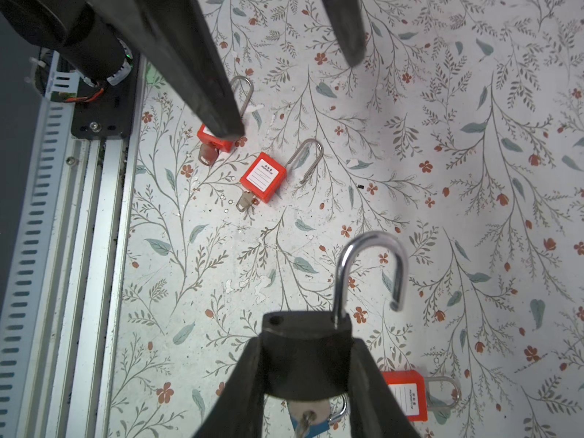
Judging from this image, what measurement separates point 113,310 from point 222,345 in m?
0.131

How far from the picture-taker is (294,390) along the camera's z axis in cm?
9.0

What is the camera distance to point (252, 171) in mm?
300

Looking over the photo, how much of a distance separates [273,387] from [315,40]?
40.4cm

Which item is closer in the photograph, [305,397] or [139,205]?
[305,397]

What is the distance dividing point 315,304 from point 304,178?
145 millimetres

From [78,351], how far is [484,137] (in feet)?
1.824

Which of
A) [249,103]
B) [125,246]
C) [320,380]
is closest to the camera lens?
[320,380]

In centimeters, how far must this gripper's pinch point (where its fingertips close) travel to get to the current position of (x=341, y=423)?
23.8

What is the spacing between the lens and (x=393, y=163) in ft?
1.037

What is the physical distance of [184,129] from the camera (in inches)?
13.24

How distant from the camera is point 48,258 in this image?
0.310m

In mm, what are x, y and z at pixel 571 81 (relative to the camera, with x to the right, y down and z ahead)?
(411, -188, 327)

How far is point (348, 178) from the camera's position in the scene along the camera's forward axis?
1.035 feet

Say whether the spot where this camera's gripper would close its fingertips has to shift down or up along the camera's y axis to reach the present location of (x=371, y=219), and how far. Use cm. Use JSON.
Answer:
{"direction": "up", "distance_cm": 4.8}

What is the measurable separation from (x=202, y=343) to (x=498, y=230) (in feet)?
1.248

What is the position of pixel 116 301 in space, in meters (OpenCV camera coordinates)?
(-0.200, 0.088, 0.300)

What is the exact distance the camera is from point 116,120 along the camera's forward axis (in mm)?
329

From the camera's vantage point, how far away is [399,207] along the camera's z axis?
1.002ft

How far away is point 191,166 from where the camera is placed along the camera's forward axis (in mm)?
326

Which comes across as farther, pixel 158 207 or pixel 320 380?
pixel 158 207

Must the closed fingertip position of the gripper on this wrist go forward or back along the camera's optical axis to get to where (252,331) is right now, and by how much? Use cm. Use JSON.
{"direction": "forward", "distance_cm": 19.2}

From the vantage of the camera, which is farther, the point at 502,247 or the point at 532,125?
the point at 532,125

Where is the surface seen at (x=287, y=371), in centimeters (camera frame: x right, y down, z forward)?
(-0.1, 5.0, 8.8)

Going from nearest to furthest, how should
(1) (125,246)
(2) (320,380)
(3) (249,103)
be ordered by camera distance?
(2) (320,380)
(1) (125,246)
(3) (249,103)

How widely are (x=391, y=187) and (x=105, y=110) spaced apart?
1.258ft

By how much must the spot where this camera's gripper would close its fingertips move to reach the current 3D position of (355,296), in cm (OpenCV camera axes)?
(7.1, 3.7, 19.4)
